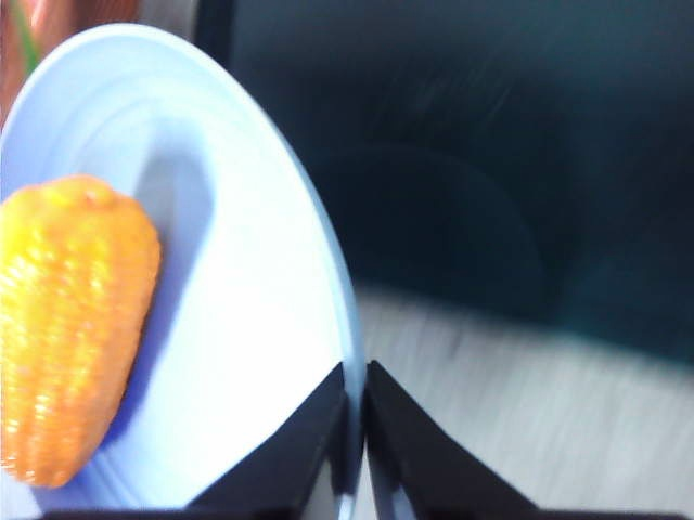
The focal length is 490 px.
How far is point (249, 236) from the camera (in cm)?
15.2
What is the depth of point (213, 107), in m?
0.14
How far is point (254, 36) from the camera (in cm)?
24.1
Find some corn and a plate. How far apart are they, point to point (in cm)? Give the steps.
Corn: pixel (80, 251), depth ≈ 15.4 cm
Plate: pixel (126, 105), depth ≈ 16.7 cm
Offset in the image plane ≈ 5.1 cm
Depth offset = 16.7 − 15.4 = 1.3 cm
Distance = √(offset in the image plane² + depth offset²) = √(5.1² + 1.3²) = 5.3 cm
